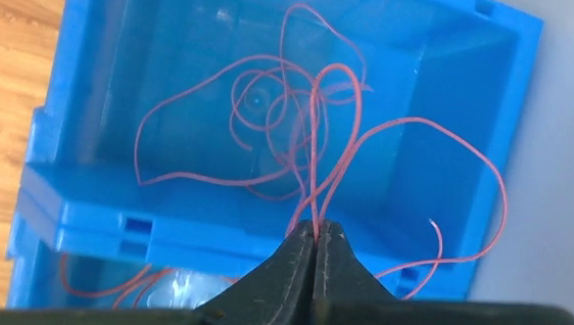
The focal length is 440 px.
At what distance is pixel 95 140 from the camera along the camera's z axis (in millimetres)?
285

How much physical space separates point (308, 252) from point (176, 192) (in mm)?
154

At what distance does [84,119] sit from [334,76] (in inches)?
6.38

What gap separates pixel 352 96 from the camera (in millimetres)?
318

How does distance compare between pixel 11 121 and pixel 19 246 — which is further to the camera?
pixel 11 121

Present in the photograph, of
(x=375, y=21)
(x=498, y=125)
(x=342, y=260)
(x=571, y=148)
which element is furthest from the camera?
(x=375, y=21)

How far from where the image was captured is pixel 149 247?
0.200m

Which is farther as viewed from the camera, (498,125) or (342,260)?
(498,125)

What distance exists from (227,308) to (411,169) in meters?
0.246

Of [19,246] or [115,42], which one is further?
[115,42]

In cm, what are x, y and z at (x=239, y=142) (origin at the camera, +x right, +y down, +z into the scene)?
(-3.2, -1.4, 30.8)

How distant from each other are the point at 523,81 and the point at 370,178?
13.5 cm

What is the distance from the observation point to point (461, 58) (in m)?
0.270

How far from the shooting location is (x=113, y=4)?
10.31 inches

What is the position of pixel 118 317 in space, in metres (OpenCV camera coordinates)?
(-0.013, 0.012, 0.035)

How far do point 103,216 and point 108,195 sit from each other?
2.0 cm

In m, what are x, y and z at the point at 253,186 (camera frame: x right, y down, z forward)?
(-0.022, 0.017, 0.311)

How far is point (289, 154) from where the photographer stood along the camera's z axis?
0.314 m

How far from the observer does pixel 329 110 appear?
0.316m

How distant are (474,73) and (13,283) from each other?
28.3 centimetres

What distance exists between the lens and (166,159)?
301 mm

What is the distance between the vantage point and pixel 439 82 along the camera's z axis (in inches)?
11.45

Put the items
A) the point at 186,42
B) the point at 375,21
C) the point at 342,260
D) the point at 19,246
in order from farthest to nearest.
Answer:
the point at 186,42
the point at 375,21
the point at 19,246
the point at 342,260
